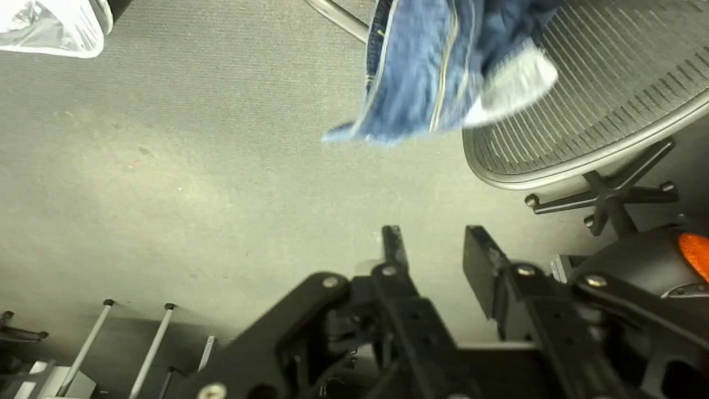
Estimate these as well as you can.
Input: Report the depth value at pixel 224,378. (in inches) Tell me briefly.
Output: From the viewpoint of this photo, pixel 224,378 is 3.3 inches away.
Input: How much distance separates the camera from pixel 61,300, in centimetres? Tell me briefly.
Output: In camera coordinates, pixel 61,300 has a depth of 332.8 centimetres.
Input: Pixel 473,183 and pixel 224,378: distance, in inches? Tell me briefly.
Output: From pixel 473,183 to pixel 224,378 it is 77.2 inches.
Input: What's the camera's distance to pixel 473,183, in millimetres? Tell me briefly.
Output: Pixel 473,183 appears at a camera distance of 1949 millimetres.
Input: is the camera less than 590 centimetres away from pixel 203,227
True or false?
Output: True
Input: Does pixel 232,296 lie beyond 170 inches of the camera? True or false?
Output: False
